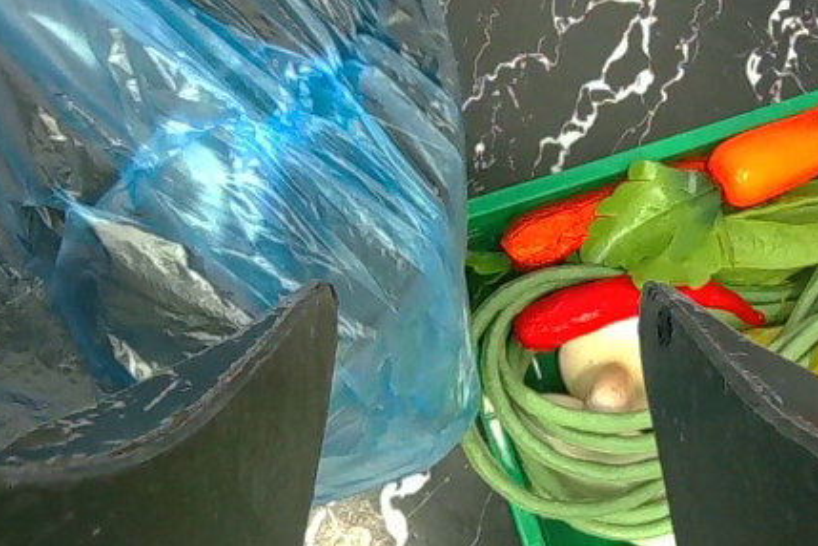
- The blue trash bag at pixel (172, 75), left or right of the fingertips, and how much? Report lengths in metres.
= left 0.092
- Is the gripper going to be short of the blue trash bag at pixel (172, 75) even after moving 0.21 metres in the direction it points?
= no
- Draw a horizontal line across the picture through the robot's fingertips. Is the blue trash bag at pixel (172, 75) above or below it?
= above
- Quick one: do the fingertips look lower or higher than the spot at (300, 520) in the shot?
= higher
